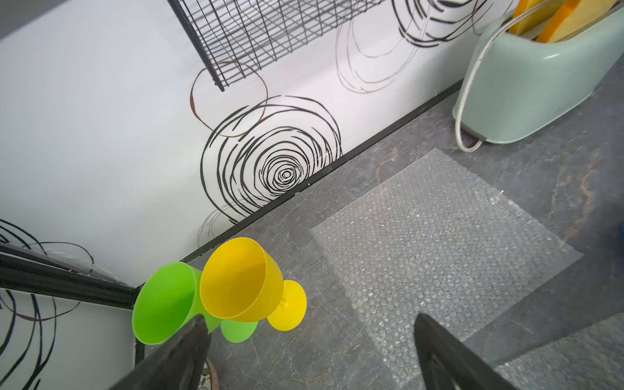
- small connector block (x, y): not visible
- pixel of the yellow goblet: <240, 280>
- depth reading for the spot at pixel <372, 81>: 0.45 metres
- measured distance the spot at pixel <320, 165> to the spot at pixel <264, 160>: 0.14 metres
